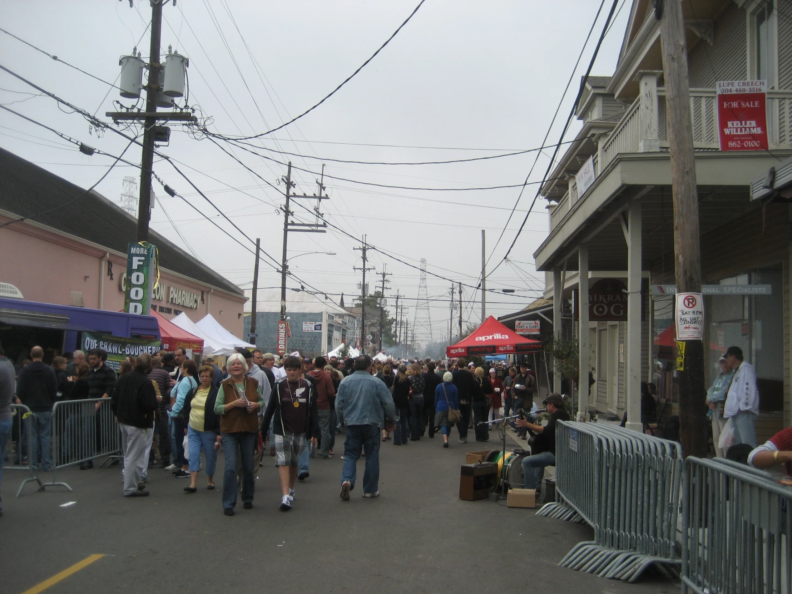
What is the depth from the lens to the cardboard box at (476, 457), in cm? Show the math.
Edges: (465, 454), (489, 451)
Real size across the view ≈ 35.3 cm
Size in the image = sqrt((489 - 465)^2 + (454 - 451)^2) = 24 px
Focal length ≈ 700 px
Depth = focal length * real size / size in the image = 700 * 35.3 / 24 = 1029.6 cm
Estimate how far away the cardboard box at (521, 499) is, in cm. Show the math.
Edges: (507, 498), (535, 498)
Real size across the view ≈ 35.2 cm
Size in the image = 535 - 507 = 28 px
Depth = focal length * real size / size in the image = 700 * 35.2 / 28 = 880.0 cm
